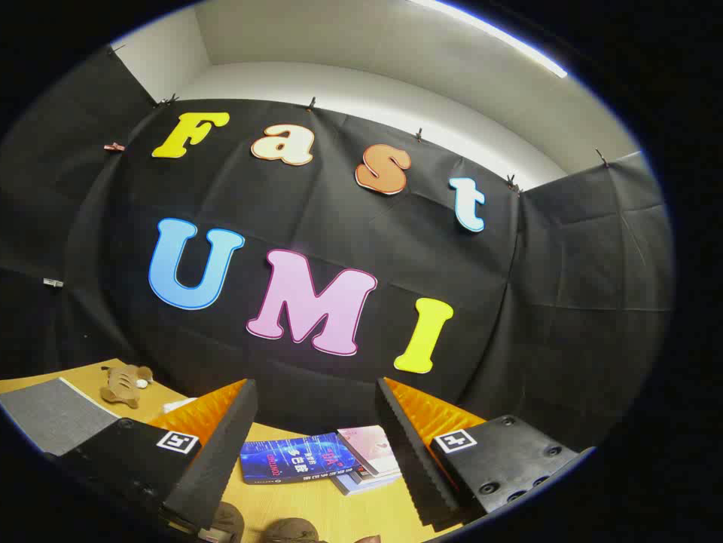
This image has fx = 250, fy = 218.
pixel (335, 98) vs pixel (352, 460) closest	Pixel (352, 460)
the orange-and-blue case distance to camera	Not visible
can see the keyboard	No
